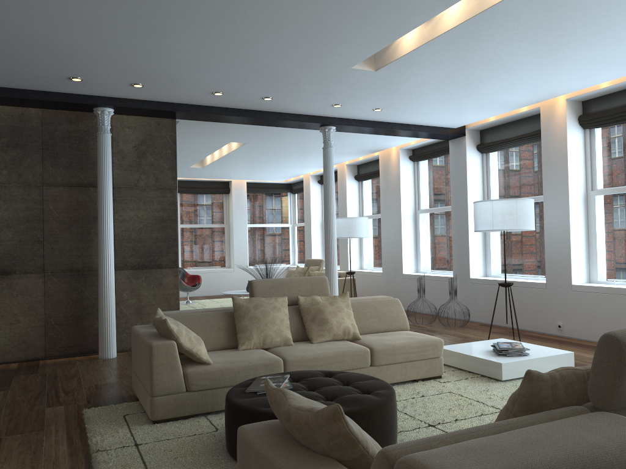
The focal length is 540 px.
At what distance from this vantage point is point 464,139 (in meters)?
8.48

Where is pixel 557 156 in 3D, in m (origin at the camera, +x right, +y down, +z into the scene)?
(3.12, -1.00, 6.93)

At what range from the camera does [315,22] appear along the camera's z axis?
168 inches

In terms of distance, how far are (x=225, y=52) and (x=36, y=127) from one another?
9.17ft

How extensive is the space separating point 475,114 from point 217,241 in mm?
8609

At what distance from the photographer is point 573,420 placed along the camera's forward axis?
5.36 ft

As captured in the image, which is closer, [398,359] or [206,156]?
[398,359]

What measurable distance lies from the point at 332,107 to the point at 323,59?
1790mm

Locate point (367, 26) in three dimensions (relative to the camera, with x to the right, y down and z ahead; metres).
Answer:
(0.44, -1.68, 4.37)

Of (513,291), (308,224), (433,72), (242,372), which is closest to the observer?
(242,372)

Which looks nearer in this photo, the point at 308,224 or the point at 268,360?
the point at 268,360

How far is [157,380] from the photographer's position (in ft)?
12.4

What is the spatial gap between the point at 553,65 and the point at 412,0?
7.53ft

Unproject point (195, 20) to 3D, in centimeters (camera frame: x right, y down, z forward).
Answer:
(-90, -165, 417)

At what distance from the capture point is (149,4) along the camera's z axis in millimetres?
3880

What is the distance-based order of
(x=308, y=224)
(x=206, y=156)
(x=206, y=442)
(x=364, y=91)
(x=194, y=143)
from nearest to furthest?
(x=206, y=442) → (x=364, y=91) → (x=194, y=143) → (x=206, y=156) → (x=308, y=224)

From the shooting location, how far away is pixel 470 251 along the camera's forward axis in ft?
27.6

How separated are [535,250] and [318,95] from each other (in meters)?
3.84

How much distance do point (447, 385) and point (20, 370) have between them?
14.3 ft

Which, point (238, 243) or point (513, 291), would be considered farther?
point (238, 243)

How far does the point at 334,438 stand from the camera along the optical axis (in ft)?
5.34

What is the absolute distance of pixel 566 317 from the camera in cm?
684

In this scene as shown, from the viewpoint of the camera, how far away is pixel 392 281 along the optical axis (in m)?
10.3
